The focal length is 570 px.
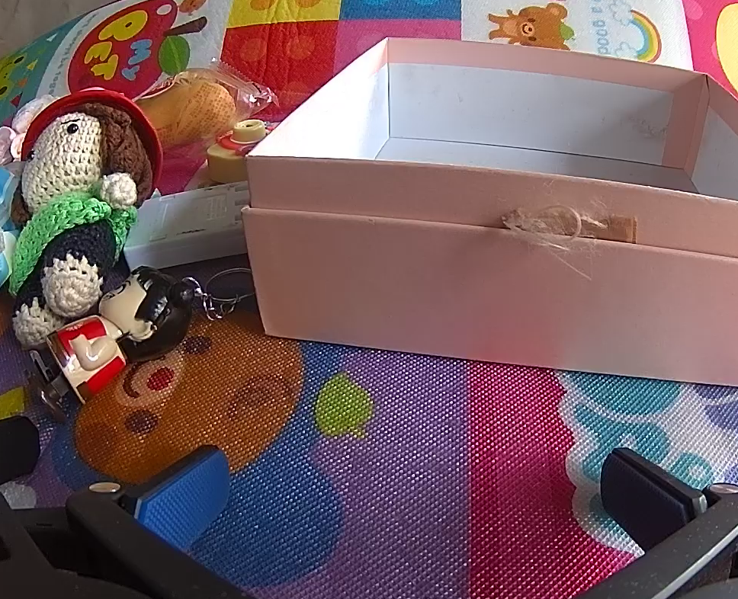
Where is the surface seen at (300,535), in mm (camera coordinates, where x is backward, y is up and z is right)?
(-137, -60, -18)

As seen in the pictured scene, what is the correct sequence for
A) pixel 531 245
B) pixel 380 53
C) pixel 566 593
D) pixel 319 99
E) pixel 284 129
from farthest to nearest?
pixel 380 53, pixel 319 99, pixel 284 129, pixel 531 245, pixel 566 593

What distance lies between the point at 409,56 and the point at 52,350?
0.812 feet

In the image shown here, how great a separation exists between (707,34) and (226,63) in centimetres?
41.3

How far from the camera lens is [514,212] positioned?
14.9 centimetres

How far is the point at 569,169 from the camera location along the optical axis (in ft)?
1.00

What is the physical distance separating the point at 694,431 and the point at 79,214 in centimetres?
22.9

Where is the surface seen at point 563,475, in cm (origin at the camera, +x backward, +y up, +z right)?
(-14.6, -4.9, 5.3)

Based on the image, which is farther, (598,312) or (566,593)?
(598,312)

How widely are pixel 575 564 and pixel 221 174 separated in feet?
0.87

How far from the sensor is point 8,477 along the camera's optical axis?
5.63 inches

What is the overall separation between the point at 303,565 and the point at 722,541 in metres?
0.10

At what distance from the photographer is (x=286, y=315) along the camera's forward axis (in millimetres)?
190

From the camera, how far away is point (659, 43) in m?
0.39

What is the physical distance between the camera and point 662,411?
161 mm

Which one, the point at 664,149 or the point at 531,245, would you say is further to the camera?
the point at 664,149

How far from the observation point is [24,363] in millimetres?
193

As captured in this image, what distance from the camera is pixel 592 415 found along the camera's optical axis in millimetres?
163

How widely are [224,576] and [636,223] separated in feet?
0.47

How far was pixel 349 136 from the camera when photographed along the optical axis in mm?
262

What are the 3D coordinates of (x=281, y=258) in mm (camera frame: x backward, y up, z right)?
(-176, 13, -27)

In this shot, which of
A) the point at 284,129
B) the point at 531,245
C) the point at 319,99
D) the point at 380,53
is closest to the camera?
the point at 531,245

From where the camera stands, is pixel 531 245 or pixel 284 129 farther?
pixel 284 129
